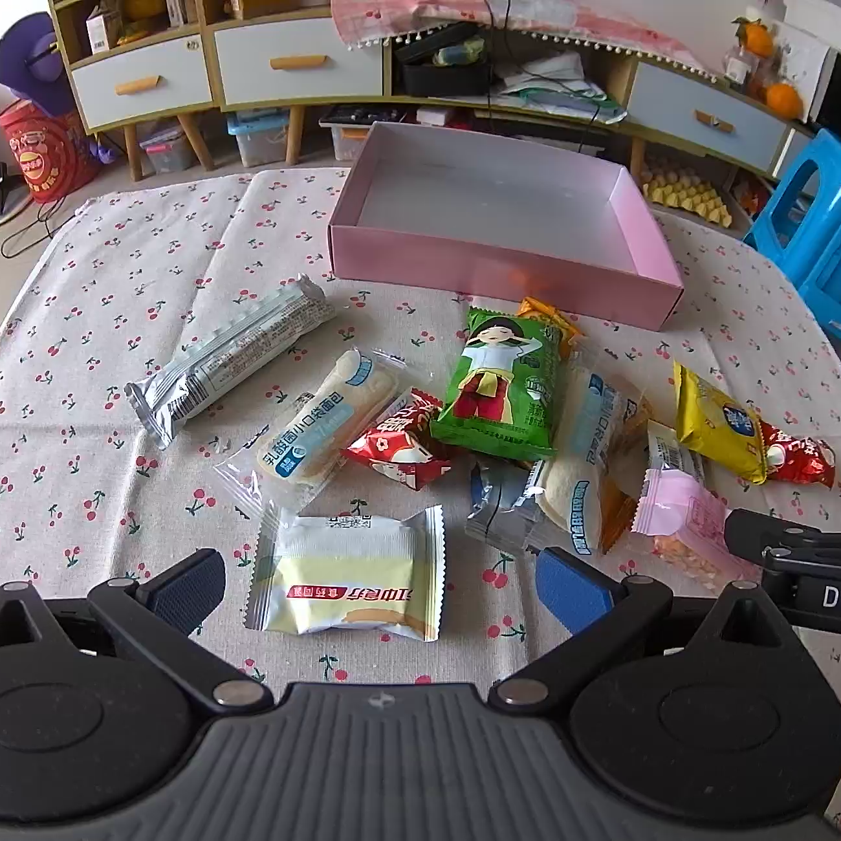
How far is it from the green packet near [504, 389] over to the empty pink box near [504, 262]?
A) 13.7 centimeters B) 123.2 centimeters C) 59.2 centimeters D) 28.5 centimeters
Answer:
A)
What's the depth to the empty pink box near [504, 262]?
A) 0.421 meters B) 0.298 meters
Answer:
B)
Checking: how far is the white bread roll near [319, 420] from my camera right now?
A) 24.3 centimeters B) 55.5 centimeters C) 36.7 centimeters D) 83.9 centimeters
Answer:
A)
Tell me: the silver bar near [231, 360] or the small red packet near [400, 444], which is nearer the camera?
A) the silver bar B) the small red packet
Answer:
B)
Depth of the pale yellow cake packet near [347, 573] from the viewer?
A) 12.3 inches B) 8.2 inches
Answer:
B)
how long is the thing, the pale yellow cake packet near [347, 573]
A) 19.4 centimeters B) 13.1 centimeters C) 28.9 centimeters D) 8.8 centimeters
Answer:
D)
